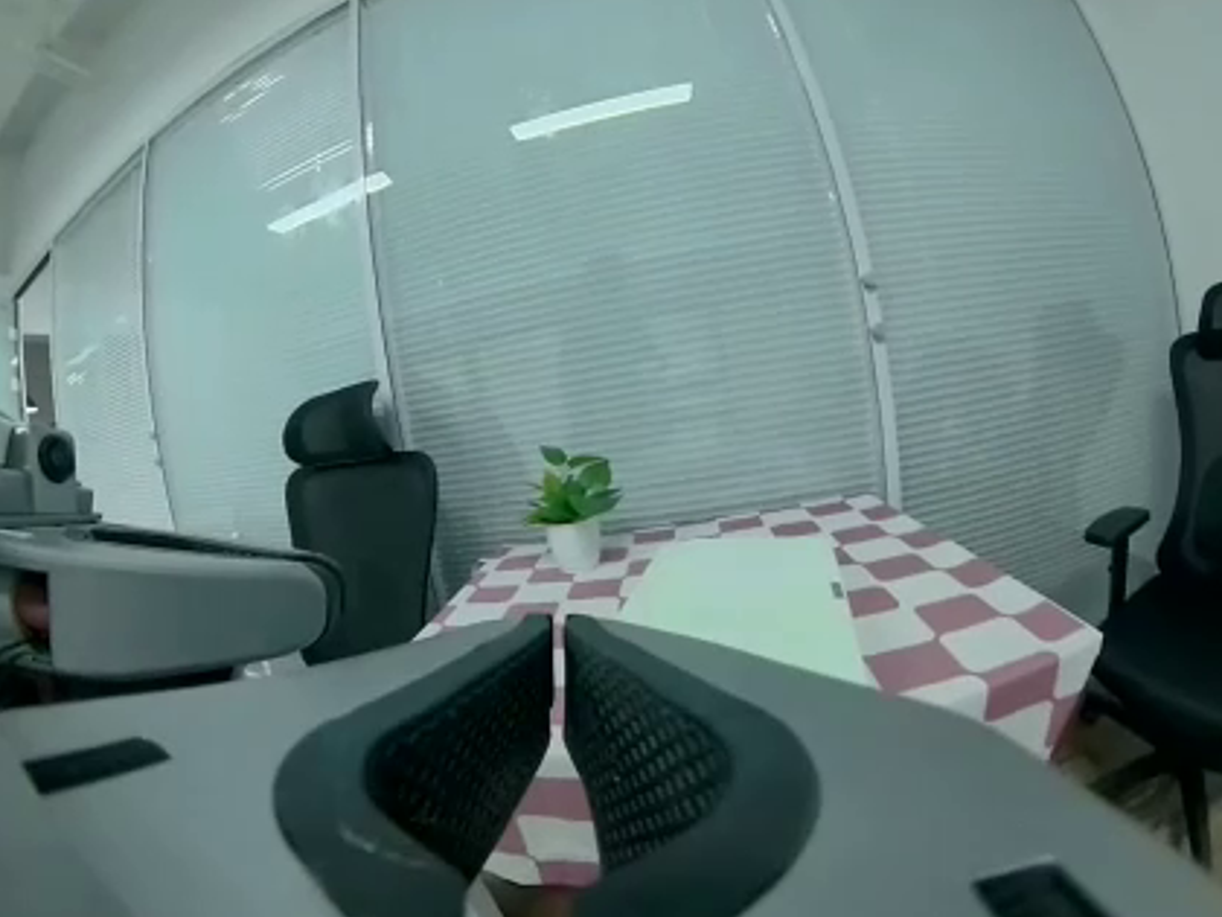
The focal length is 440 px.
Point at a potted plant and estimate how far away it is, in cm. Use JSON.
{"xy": [580, 490], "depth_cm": 76.3}
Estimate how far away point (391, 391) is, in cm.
102.8
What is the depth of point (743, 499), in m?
0.889
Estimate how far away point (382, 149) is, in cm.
101.4
